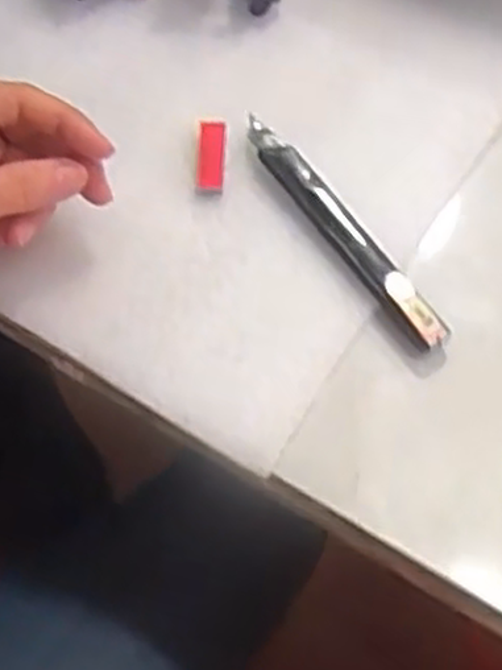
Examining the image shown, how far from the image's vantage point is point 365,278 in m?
0.43

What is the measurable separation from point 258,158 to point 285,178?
0.057 ft

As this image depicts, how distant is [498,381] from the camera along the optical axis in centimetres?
41.2

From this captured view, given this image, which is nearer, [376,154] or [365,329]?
[365,329]

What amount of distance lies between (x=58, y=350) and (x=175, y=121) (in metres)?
0.12

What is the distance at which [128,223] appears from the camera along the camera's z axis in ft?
1.47

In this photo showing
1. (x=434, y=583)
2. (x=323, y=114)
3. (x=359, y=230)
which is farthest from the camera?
(x=323, y=114)

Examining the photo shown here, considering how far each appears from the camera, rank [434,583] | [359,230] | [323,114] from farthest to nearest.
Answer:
[323,114]
[359,230]
[434,583]

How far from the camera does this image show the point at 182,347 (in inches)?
16.37

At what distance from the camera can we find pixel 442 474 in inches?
15.64

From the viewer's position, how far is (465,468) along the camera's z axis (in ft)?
1.31

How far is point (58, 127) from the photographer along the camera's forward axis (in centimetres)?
40.6

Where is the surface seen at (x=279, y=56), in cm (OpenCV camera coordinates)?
(1.4, -14.2, 50.0)

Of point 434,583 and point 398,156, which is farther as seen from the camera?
point 398,156

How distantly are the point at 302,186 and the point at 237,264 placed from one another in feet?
0.16

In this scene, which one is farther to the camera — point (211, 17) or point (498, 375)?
point (211, 17)

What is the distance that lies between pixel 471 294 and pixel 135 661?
0.27 m

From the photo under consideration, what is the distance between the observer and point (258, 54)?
0.50 metres

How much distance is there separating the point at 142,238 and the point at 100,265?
22mm

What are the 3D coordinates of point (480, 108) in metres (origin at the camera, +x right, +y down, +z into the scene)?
(0.113, -0.111, 0.476)

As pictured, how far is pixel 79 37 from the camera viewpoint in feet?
1.66

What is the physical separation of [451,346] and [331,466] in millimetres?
72

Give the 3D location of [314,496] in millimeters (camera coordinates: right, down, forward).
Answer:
(25, 62, 393)
